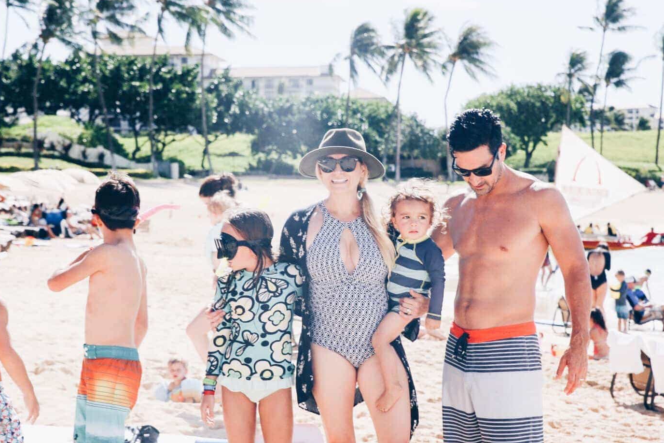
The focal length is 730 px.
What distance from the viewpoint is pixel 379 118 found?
194 feet

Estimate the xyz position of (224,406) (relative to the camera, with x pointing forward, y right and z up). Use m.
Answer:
(3.23, -0.48, -0.83)

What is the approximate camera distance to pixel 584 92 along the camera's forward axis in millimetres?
65934

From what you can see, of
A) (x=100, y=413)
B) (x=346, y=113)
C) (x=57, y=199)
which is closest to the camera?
(x=100, y=413)

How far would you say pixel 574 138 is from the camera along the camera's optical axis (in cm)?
1695

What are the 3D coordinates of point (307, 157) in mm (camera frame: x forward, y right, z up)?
(3725, -127, 325)

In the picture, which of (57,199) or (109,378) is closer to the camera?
(109,378)

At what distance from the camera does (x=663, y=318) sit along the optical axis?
13.6 metres

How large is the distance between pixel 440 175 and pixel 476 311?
165 ft

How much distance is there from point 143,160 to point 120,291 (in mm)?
46820

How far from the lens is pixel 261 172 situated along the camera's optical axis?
161 ft

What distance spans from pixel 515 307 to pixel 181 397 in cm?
410

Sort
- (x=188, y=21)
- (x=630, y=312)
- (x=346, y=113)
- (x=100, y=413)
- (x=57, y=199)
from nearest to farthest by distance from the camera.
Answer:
(x=100, y=413)
(x=630, y=312)
(x=57, y=199)
(x=188, y=21)
(x=346, y=113)

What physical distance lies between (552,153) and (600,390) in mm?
59905

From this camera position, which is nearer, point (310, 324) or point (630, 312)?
point (310, 324)

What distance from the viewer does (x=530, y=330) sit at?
333 centimetres

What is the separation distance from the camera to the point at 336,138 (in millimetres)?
3555

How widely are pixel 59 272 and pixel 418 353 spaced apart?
7.08 metres

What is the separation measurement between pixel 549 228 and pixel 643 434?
183 inches

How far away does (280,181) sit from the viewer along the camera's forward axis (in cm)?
4296

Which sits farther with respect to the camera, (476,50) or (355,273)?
(476,50)

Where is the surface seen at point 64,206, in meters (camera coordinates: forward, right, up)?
(21.57, -7.94, 0.46)

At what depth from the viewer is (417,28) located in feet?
169
